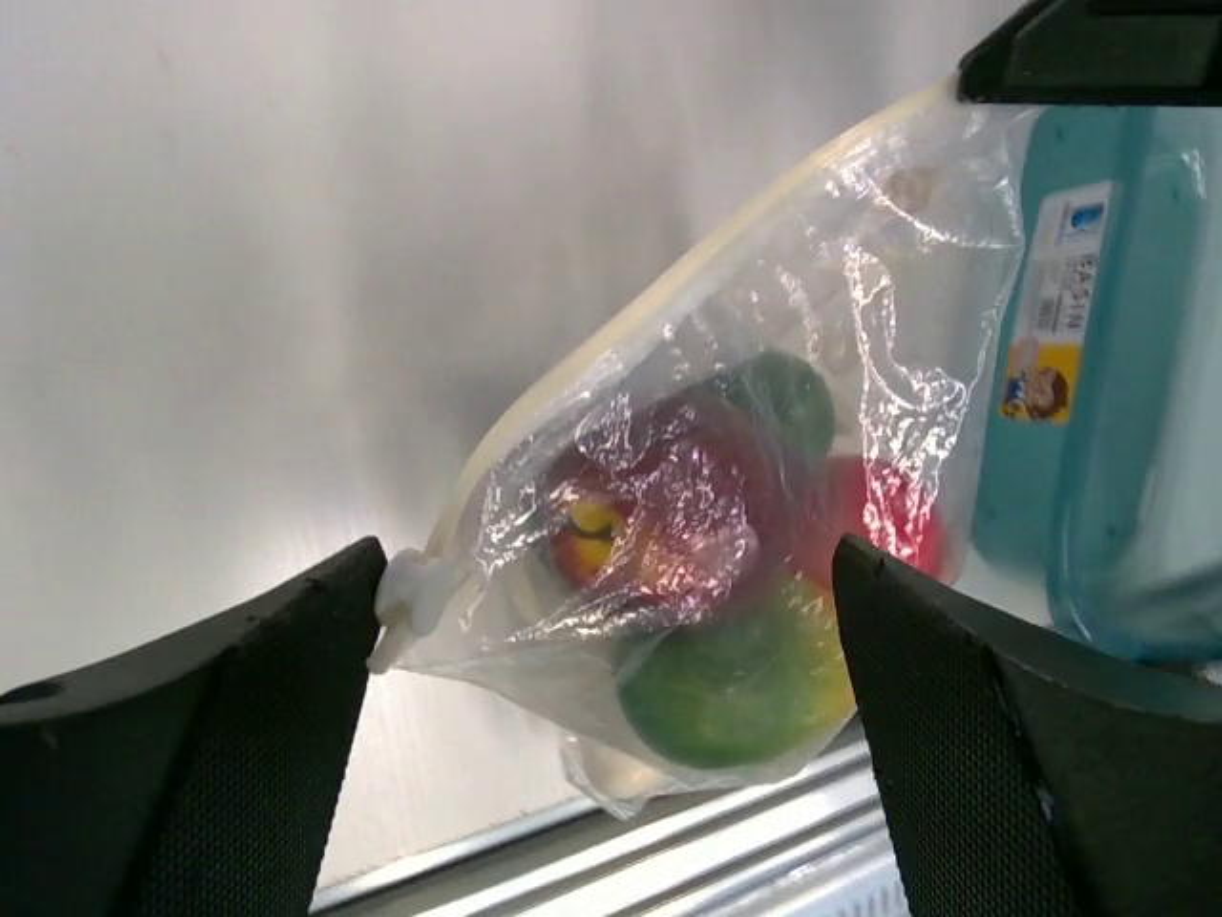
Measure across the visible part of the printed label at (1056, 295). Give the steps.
Physical span ≈ 12.3 cm
Edges: (1032, 421), (1077, 190)
Span in pixels = sqrt((1077 - 1032)^2 + (421 - 190)^2) = 235 px
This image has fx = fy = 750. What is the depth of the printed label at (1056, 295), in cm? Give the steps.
Depth = focal length * physical span / span in pixels = 750 * 12.3 / 235 = 39.3 cm
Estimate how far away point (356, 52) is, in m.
0.28
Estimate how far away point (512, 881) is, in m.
0.35
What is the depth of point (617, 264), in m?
0.34
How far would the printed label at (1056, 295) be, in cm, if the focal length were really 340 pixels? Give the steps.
Depth = focal length * physical span / span in pixels = 340 * 12.3 / 235 = 17.8 cm
